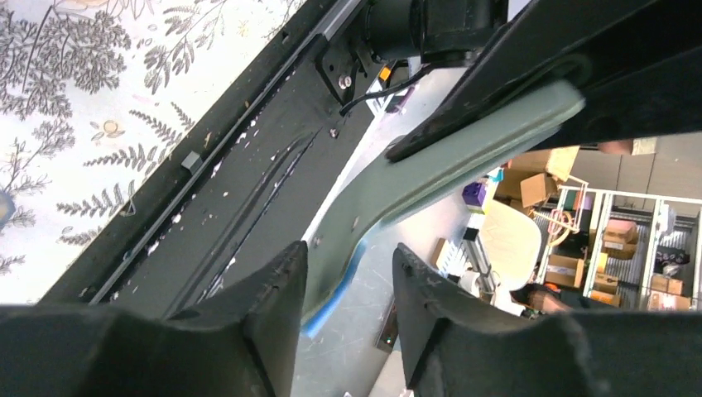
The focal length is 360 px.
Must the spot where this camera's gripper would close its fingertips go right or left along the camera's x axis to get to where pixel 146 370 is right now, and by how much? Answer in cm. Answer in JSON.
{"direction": "left", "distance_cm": 2.1}

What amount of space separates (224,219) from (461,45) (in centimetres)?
25.4

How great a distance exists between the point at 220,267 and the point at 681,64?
0.299 meters

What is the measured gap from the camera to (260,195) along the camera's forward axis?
0.321m

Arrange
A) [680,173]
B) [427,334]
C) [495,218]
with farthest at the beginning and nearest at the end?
1. [680,173]
2. [495,218]
3. [427,334]

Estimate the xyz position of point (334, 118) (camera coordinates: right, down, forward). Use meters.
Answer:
(-0.020, -0.089, 0.377)

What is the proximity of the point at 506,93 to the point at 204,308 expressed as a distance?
0.104m

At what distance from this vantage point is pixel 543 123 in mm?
98

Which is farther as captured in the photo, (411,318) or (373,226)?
(373,226)

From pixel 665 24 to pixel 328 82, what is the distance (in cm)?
30.7

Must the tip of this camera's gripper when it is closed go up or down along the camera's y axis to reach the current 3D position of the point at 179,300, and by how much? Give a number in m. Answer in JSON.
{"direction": "down", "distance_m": 0.058}

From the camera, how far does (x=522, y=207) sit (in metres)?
3.104

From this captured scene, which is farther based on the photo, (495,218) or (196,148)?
(495,218)

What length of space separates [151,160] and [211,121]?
0.181ft

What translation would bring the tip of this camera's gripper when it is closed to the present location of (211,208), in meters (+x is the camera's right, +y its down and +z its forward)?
(-0.112, -0.014, 0.136)

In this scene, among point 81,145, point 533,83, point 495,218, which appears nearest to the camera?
point 533,83

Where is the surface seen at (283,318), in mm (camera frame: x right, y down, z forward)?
(-18, 30, 93)

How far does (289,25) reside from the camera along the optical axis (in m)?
0.322

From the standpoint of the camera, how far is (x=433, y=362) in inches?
2.62

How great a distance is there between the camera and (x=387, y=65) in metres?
0.441

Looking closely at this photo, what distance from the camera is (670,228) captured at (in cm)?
342.7

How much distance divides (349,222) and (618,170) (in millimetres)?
4646

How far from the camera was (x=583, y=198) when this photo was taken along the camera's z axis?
383.4 cm

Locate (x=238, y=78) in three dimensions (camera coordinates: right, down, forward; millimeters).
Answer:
(-93, -101, 289)

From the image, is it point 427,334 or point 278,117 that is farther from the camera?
point 278,117

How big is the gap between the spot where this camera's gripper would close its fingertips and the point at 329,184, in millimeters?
241

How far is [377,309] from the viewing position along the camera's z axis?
0.507 meters
